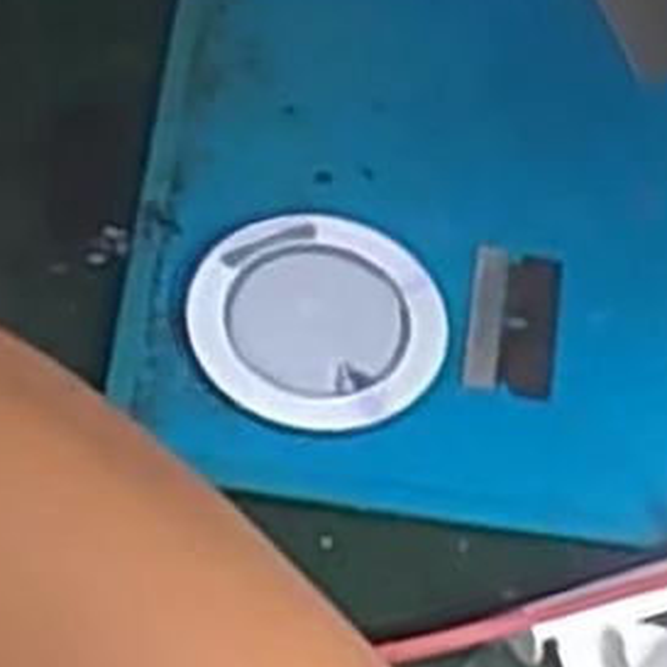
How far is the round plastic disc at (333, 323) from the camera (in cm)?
41.8
